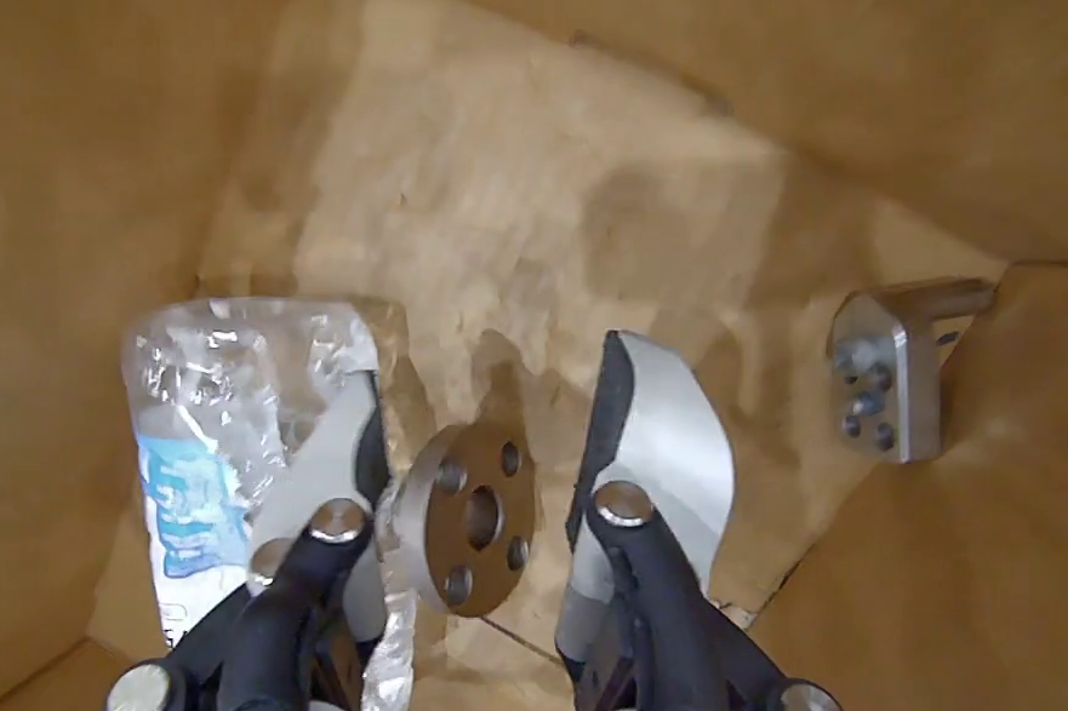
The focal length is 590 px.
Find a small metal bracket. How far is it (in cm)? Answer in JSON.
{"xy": [897, 382], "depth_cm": 13.8}
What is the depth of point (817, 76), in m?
0.11
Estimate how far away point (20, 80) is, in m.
0.11
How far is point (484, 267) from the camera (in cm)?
18.0
